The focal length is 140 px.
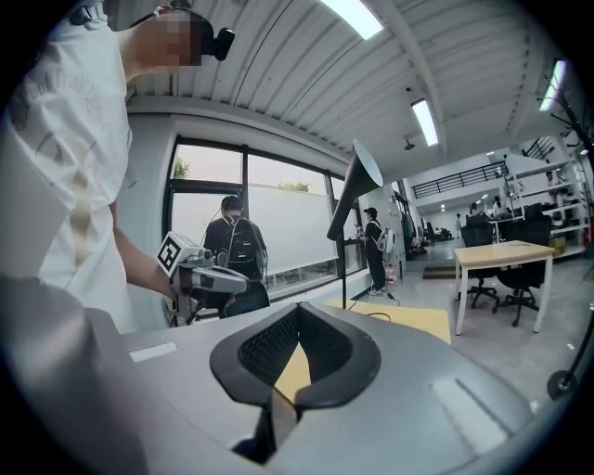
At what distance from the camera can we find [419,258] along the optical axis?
3.211m

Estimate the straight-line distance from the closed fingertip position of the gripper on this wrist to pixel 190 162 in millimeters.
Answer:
2109

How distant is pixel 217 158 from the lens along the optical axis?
1605 millimetres

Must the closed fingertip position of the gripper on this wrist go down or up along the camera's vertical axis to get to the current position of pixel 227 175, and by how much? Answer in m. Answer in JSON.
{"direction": "up", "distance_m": 0.852}

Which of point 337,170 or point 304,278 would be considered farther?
point 337,170

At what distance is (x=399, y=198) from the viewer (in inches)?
200.25

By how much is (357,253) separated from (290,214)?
188.7 cm

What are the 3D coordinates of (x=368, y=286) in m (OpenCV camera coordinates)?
(1.421, 1.026, 2.581)

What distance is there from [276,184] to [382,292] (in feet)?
8.787

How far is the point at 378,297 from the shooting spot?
7.143ft

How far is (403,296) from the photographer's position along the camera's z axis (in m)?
1.968

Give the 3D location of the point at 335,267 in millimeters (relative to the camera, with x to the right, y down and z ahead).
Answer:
(722, 614, 2600)

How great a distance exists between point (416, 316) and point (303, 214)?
6.669 ft

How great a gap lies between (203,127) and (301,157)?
5.062 feet

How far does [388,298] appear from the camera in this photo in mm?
2047

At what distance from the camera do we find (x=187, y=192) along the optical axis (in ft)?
4.435

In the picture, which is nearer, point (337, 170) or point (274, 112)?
point (274, 112)

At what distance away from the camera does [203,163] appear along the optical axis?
1499 mm

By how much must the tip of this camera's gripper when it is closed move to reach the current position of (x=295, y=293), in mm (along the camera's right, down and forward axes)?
(-26, 803, 1872)

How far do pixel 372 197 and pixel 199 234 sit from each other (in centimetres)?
353.8

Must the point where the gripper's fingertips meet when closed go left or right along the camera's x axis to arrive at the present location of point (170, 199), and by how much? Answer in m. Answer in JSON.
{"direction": "left", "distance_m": 1.391}

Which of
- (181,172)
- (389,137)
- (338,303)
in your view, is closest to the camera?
(338,303)

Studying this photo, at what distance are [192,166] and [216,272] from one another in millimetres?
1913

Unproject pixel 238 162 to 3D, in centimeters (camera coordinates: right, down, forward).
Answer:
(-83.2, -103.2, 177.2)

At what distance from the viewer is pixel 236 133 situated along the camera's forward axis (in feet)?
4.868

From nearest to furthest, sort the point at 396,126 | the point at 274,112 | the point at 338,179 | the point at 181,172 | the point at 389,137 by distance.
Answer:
the point at 181,172
the point at 274,112
the point at 396,126
the point at 389,137
the point at 338,179

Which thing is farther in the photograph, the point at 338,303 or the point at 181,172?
the point at 181,172
